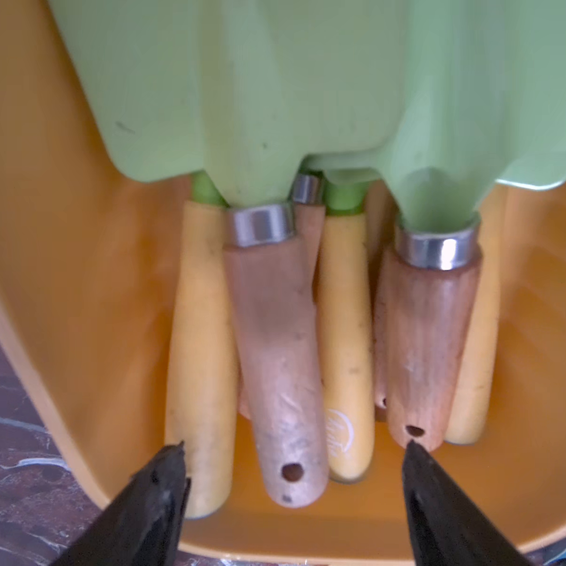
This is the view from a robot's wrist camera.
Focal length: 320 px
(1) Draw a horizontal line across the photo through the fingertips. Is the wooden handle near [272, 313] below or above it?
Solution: above
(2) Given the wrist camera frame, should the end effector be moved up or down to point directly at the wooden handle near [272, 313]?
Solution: up
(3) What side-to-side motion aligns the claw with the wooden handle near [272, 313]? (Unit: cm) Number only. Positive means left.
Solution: +0.5
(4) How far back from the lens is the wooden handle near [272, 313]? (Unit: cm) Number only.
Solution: 8.0
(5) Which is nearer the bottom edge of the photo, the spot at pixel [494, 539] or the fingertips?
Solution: the spot at pixel [494, 539]
